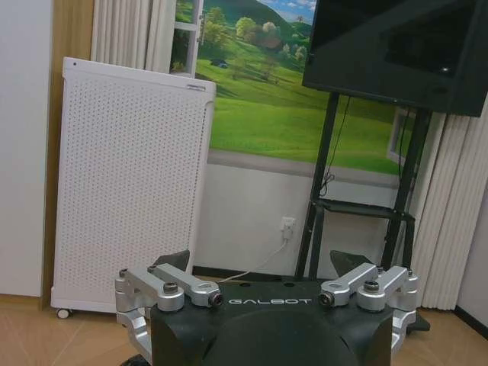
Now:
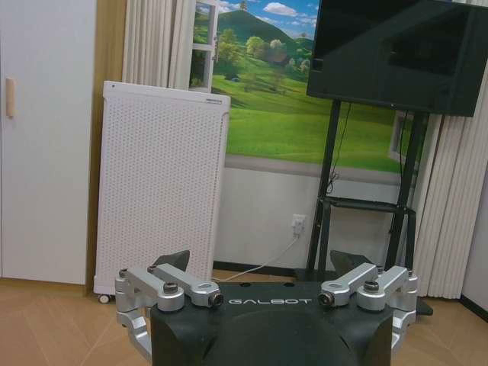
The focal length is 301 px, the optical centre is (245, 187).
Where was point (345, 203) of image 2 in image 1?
[340, 208]
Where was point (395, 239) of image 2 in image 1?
[390, 246]
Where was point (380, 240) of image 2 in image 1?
[373, 246]
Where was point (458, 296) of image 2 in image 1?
[453, 307]
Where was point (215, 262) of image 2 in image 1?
[195, 268]
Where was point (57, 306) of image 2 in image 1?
[4, 324]
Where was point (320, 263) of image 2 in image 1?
[311, 269]
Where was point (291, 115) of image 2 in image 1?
[283, 108]
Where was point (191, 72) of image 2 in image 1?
[173, 55]
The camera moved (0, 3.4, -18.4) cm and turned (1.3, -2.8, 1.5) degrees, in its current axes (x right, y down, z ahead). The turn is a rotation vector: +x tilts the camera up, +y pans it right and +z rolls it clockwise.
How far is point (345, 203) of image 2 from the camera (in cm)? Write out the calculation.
Match in image 1: (340, 208)
Lens distortion: small
Without the rotation = (340, 208) rotated by (-1.3, 2.8, -1.5) degrees = (357, 213)
Shift in x = 357 - 345 = 12 px
Pixels from centre = 357 - 245 = 112 px
Depth = (focal length * move right - pixels from centre * move ahead) / shift = (301 * 0 - 112 * (-18.4)) / 12 = (0 - (-2060.8)) / 12 = 2060.8 / 12 = 171.7 cm
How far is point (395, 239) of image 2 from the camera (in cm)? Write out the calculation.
Match in image 1: (390, 246)
Lens distortion: small
Without the rotation = (390, 246) rotated by (-1.3, 2.8, -1.5) degrees = (411, 251)
Shift in x = 411 - 395 = 16 px
Pixels from centre = 411 - 245 = 166 px
Depth = (focal length * move right - pixels from centre * move ahead) / shift = (301 * 0 - 166 * (-18.4)) / 16 = (0 - (-3054.4)) / 16 = 3054.4 / 16 = 190.9 cm
